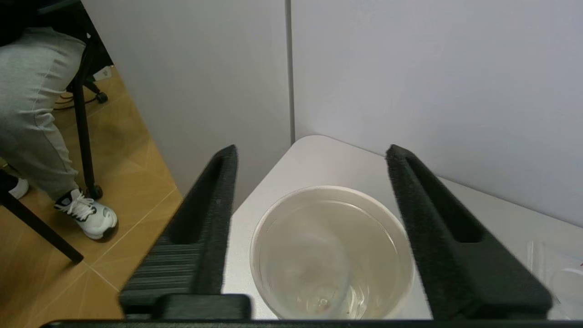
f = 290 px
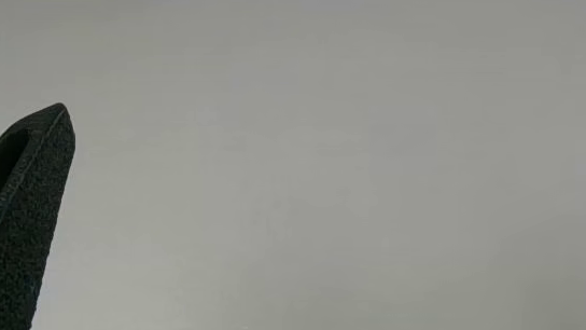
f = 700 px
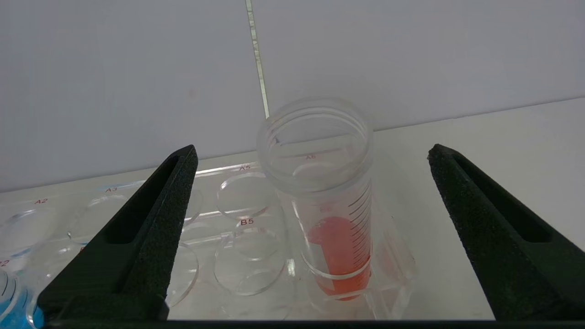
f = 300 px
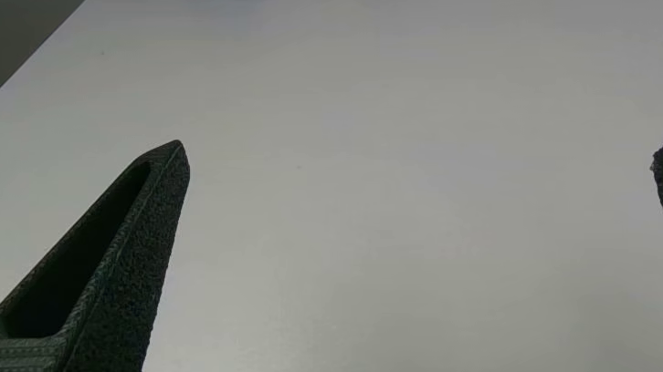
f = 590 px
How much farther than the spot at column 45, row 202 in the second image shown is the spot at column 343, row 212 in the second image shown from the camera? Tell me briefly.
Just about 18.0 centimetres.
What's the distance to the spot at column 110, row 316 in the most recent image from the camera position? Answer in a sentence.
The depth is 8.8 centimetres.
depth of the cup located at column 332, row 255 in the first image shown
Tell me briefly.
Approximately 17.1 centimetres.
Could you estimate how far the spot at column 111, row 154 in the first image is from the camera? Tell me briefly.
152.3 centimetres or so.
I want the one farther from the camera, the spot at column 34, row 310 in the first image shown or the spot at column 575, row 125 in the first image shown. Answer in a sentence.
It's the spot at column 34, row 310 in the first image shown.
